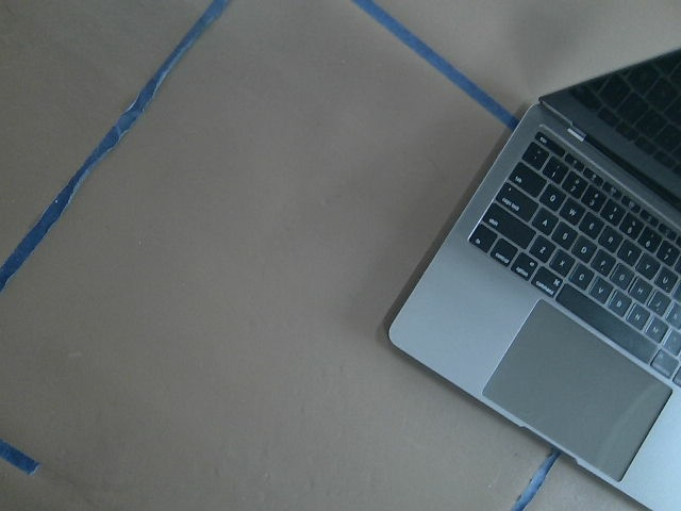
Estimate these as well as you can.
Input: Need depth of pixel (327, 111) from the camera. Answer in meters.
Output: ~0.355m.
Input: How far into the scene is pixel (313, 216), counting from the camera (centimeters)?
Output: ~35.3cm.
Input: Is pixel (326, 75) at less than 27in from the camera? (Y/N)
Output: Y.
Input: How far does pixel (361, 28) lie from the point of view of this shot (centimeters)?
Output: ~35.9cm.
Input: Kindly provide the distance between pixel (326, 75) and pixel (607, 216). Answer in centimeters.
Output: ~24.0cm.
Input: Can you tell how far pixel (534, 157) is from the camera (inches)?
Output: ~14.7in.
